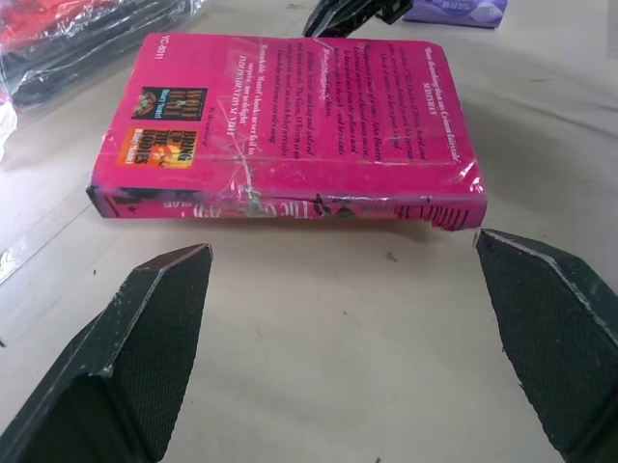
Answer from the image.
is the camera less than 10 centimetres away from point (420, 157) no
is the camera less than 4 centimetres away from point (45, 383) no
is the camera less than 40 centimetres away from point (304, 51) yes
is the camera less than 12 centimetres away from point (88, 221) no
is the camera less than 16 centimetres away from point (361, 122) no
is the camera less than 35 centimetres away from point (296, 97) yes
